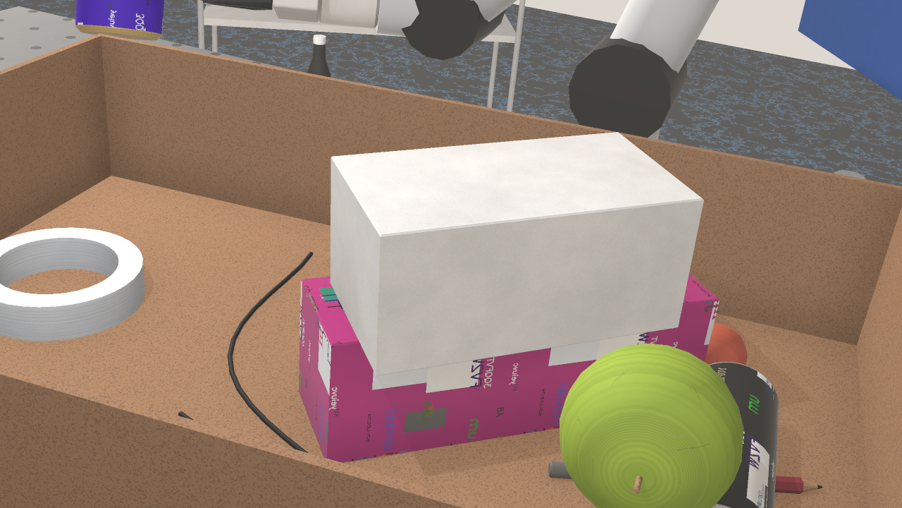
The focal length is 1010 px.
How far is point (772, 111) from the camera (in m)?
3.963
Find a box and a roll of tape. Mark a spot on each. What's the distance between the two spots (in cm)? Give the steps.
Box: at (507, 248), depth: about 47.0 cm
Roll of tape: at (73, 306), depth: about 60.8 cm
Offset in the image plane: about 25.6 cm
Depth offset = 60.8 - 47.0 = 13.8 cm
Distance = sqrt(offset in the image plane^2 + depth offset^2) = sqrt(25.6^2 + 13.8^2) = 29.1 cm
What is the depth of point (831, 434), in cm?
59.9
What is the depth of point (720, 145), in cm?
356.7
